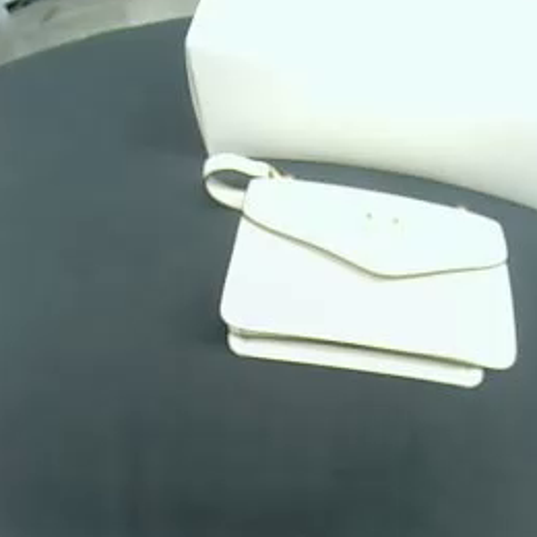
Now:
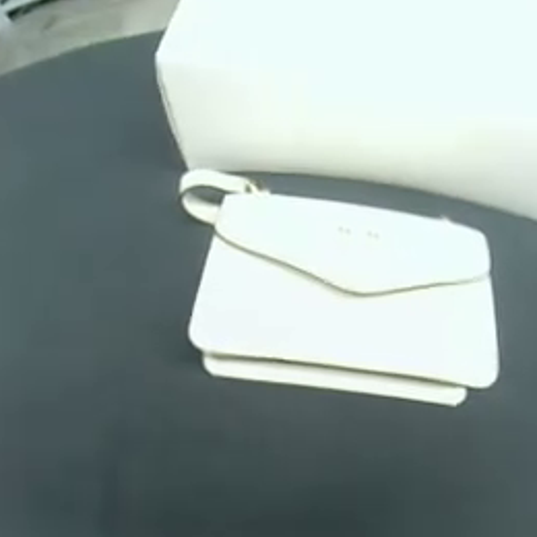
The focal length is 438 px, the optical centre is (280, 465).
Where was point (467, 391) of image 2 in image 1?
[484, 372]
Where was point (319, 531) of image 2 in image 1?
[341, 509]
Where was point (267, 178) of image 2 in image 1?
[288, 165]
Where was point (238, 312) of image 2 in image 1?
[269, 291]
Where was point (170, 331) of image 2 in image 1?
[194, 313]
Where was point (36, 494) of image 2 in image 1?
[54, 475]
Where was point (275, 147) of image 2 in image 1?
[297, 135]
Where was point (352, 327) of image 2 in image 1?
[378, 308]
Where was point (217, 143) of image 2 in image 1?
[240, 129]
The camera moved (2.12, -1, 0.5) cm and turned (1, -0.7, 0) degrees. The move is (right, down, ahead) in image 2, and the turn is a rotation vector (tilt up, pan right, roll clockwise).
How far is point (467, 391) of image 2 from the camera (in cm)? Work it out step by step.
Match in image 1: (484, 372)
Lens distortion: too large to triangulate
Depth by eye ≈ 31.5 cm
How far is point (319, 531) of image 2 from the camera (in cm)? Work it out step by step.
Match in image 1: (341, 509)
Lens distortion: small
Corrected for the turn = (341, 509) rotated by (-1, 0.7, 0) degrees = (347, 517)
Parallax in x = 347 − 319 = 28 px
Pixels from centre = 347 − 280 = 67 px
Depth = (focal length × move right − pixels from centre × move ahead) / parallax = (438 × 2.12 − 67 × 0.5) / 28 = (928.56 − 33.5) / 28 = 895.06 / 28 = 32.0 cm
